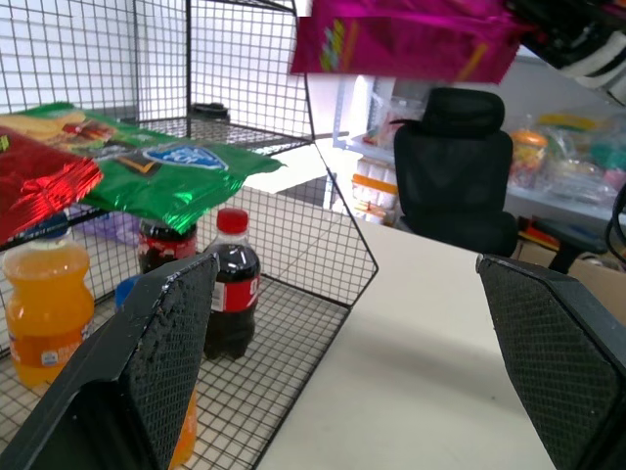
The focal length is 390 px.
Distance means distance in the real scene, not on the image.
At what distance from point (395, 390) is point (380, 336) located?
0.080m

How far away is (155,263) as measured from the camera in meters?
0.396

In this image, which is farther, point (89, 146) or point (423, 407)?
point (423, 407)

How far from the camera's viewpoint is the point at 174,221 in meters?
0.180

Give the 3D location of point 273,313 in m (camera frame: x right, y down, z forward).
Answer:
(-0.046, 0.092, 0.469)

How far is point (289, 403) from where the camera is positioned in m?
0.355

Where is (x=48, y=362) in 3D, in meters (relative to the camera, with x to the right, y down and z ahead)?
(-0.211, 0.100, 0.305)

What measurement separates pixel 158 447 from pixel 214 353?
0.334 m

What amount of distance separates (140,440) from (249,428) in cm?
29.7

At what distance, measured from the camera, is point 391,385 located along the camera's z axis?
1.296ft

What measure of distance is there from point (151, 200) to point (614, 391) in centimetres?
18.3

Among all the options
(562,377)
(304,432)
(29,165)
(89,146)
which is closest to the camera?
(562,377)

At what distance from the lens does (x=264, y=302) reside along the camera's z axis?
1.600 ft

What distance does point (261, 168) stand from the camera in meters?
0.260

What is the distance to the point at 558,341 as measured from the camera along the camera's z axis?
70 millimetres

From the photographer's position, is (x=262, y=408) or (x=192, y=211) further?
(x=262, y=408)

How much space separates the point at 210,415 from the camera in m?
0.334

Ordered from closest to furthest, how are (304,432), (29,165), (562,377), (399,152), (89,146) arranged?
(562,377) → (29,165) → (89,146) → (304,432) → (399,152)

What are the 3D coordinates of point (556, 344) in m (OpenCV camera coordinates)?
(0.045, 0.020, 0.071)

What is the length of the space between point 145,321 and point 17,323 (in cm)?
30.8

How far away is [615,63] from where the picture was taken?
290 millimetres

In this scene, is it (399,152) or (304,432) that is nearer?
(304,432)

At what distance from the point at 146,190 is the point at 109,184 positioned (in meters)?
0.020
